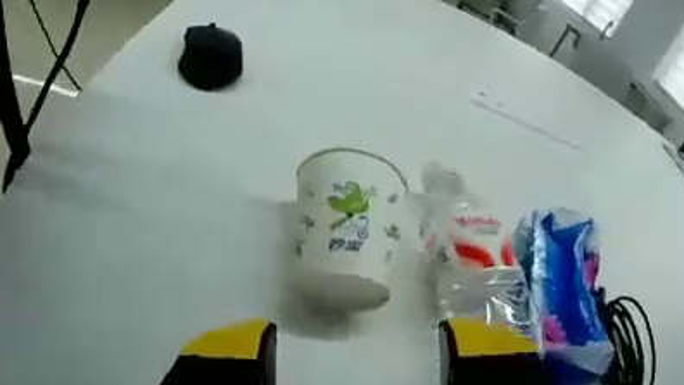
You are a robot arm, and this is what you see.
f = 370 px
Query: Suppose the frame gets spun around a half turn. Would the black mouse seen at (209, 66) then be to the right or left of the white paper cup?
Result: right
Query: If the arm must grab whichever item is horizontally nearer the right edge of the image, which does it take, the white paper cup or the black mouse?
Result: the white paper cup
